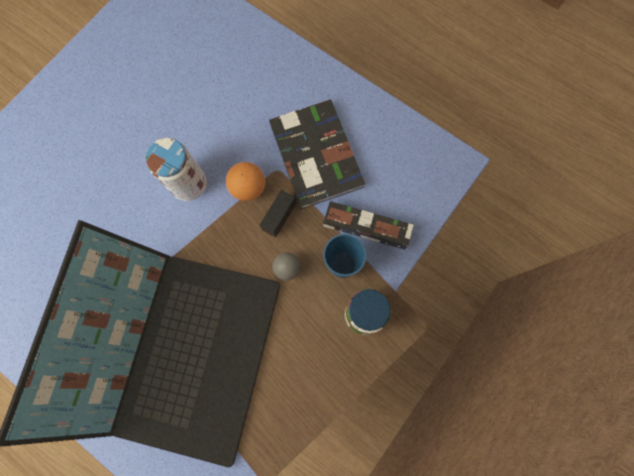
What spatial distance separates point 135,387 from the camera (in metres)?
0.894

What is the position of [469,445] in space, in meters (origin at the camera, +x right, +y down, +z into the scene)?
(0.310, 0.423, 0.939)

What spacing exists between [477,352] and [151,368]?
876 mm

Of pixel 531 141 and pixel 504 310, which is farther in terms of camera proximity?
pixel 531 141

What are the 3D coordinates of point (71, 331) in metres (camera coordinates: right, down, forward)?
(-0.410, 0.157, 0.771)

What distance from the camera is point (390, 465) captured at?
134.1 cm

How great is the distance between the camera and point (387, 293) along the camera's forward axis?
93.9cm

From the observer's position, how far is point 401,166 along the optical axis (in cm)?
100.3

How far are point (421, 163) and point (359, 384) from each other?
48.2 cm

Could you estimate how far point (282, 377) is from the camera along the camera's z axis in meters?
0.905

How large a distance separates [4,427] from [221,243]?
1.552ft

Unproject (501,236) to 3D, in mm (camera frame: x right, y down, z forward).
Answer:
(665, -5, 1660)

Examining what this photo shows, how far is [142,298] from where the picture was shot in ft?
2.954

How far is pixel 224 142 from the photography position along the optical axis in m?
1.024

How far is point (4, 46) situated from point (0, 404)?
140.1cm

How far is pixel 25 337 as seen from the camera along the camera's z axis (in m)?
0.933

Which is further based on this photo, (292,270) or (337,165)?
(337,165)

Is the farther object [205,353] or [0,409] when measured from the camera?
[0,409]

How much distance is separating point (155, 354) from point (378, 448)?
91.4 cm

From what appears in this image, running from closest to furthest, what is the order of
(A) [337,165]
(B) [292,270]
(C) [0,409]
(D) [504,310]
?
(B) [292,270]
(A) [337,165]
(D) [504,310]
(C) [0,409]

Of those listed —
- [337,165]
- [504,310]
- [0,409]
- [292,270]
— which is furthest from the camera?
[0,409]

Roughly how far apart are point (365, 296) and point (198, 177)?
1.359 ft

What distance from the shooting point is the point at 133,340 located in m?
0.892
